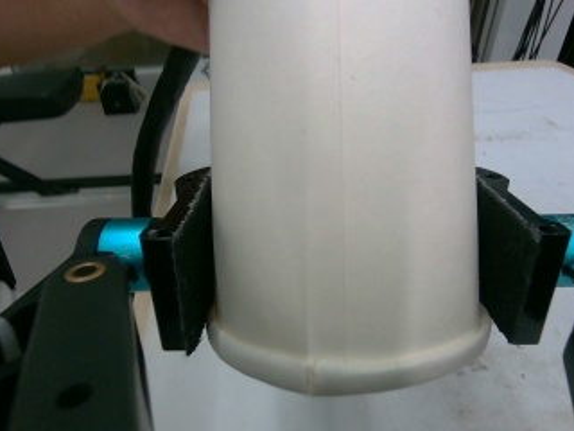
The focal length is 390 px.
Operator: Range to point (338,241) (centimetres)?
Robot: 7.4 cm
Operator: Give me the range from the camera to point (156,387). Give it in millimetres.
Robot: 184 mm
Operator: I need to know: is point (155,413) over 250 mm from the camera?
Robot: no
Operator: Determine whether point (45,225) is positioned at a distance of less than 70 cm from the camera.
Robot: no
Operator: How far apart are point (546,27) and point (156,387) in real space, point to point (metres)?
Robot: 1.338 m
